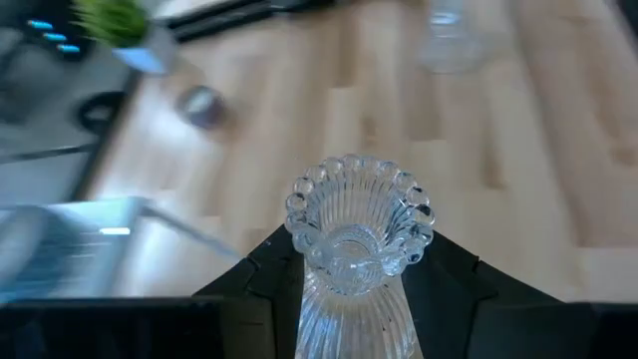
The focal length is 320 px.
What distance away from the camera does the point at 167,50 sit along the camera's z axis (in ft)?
1.922

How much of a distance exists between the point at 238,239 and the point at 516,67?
36.4 cm

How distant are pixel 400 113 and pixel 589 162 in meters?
0.184

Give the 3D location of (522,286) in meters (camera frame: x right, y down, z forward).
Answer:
(0.040, 0.021, 0.063)

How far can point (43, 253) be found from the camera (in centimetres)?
19.1

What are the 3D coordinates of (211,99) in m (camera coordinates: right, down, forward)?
(-0.157, -0.119, 0.462)

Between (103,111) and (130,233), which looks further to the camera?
(103,111)

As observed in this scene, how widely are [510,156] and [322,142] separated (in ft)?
0.660

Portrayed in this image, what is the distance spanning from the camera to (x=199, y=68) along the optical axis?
572mm

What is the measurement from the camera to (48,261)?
0.194m

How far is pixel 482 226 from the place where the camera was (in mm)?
285

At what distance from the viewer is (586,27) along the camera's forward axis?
348 millimetres

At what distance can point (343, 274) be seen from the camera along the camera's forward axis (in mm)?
94

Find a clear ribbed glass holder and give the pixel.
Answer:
(358,250)

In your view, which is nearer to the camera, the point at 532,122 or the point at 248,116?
the point at 532,122

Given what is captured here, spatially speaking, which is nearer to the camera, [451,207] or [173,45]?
[451,207]

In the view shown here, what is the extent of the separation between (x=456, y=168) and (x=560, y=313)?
30.0 centimetres

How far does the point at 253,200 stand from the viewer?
1.264 ft
